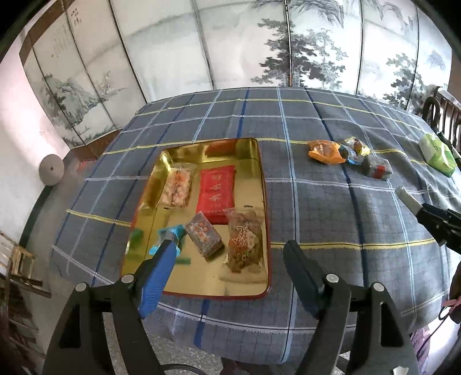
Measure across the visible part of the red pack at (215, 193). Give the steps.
Real size ≈ 5.3 cm
Edges: (199, 193), (233, 195)
Apparent size = √((233 − 199)² + (195 − 193)²) = 34 px
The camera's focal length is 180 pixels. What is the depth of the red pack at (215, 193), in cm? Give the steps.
Depth = focal length × real size / apparent size = 180 × 5.3 / 34 = 28.1 cm
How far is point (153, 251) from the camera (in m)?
0.21
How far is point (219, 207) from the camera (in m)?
0.25
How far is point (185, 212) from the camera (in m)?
0.27
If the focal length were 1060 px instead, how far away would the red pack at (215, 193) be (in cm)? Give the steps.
Depth = focal length × real size / apparent size = 1060 × 5.3 / 34 = 165.2 cm
